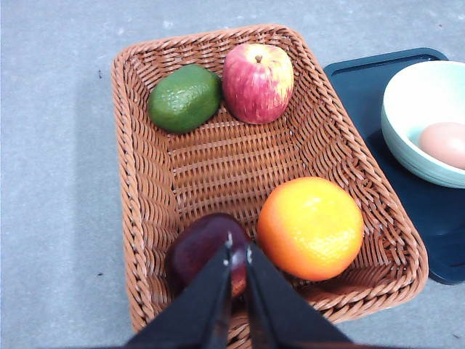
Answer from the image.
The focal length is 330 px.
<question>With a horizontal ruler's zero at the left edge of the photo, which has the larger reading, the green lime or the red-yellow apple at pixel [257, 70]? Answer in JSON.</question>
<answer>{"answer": "the red-yellow apple"}</answer>
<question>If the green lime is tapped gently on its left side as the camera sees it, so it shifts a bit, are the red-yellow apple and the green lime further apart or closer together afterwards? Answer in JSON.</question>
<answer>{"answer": "closer together"}</answer>
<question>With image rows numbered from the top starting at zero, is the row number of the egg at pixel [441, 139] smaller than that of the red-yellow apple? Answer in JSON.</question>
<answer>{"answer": "no"}</answer>
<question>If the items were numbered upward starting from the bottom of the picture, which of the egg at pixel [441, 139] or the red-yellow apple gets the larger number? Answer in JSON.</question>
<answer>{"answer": "the red-yellow apple"}</answer>
